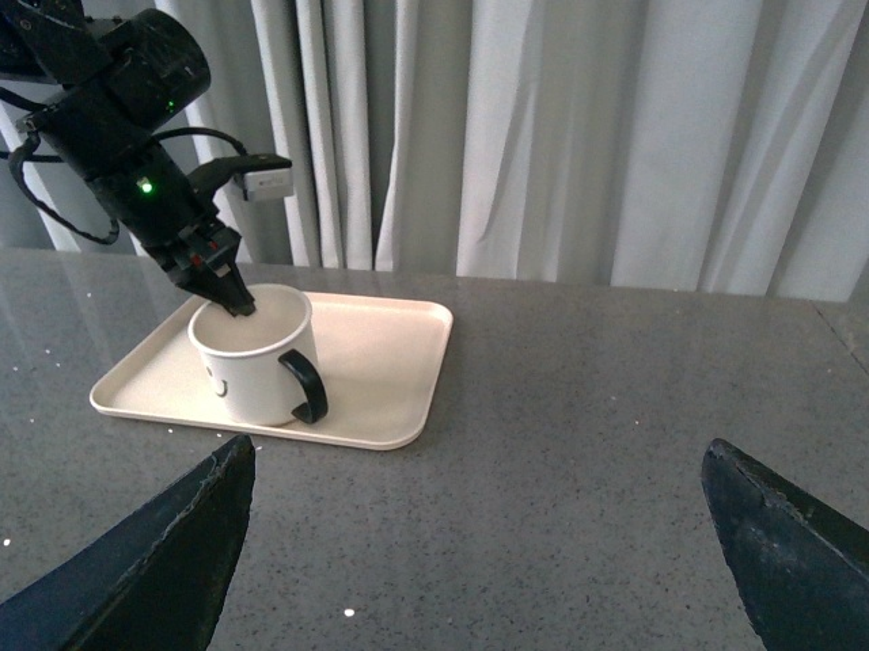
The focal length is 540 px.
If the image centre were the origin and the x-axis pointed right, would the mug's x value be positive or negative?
Negative

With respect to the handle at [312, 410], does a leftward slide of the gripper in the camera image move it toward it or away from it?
Toward it

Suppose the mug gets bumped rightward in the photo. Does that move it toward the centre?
Yes

